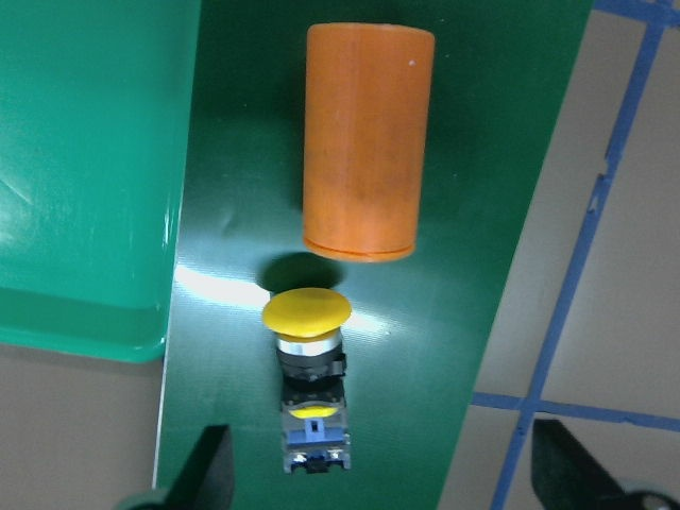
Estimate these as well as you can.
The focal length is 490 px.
> So how long's the yellow-capped button at pixel x=308, y=312?
a. 2 cm
b. 4 cm
b.
> Judging by the image, how wide do you think the yellow-capped button at pixel x=308, y=312 is?
2 cm
